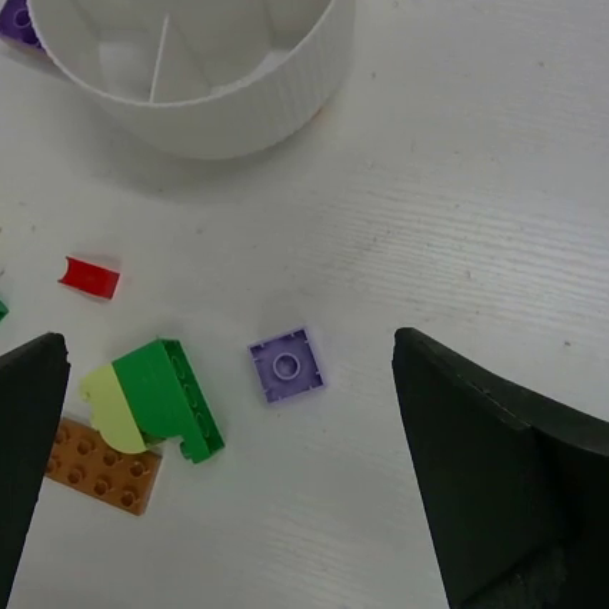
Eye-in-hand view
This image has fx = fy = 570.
Horizontal centring requires the orange-brown brick near x=85, y=465 to move toward the right.
Sliding the purple lego near x=289, y=372 over to the orange-brown brick near x=85, y=465 would move it in the image in this vertical direction: down.
direction to move the orange-brown brick near x=85, y=465 to reach the purple lego near x=289, y=372, left or right: right
